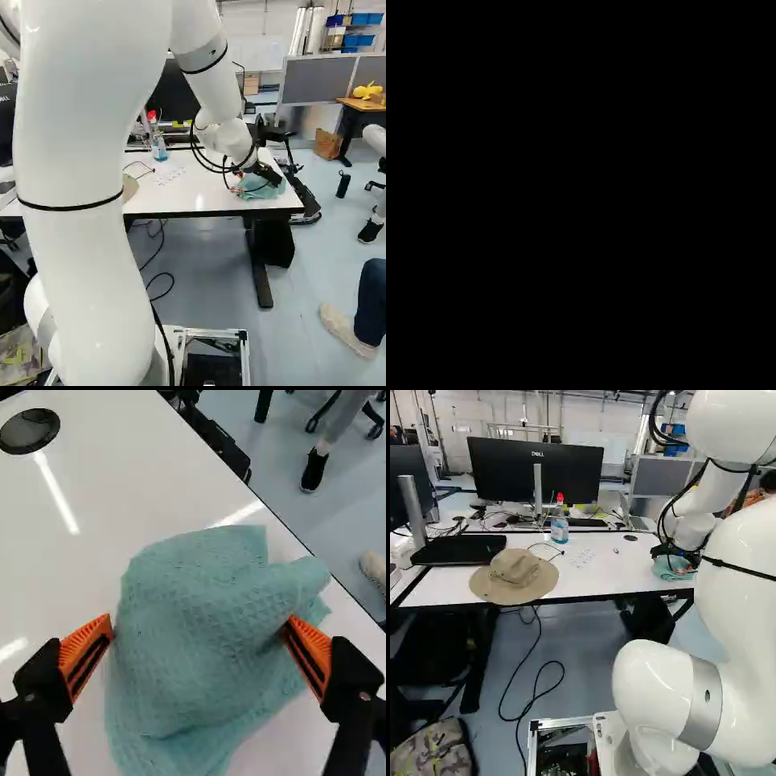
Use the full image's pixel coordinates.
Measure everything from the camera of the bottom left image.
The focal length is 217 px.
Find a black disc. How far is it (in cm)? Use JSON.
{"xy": [29, 431], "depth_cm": 29.9}
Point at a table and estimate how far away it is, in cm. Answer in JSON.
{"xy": [15, 563], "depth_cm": 23.5}
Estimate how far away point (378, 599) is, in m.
0.980
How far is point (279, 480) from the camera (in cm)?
122.1
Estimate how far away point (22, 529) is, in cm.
24.9
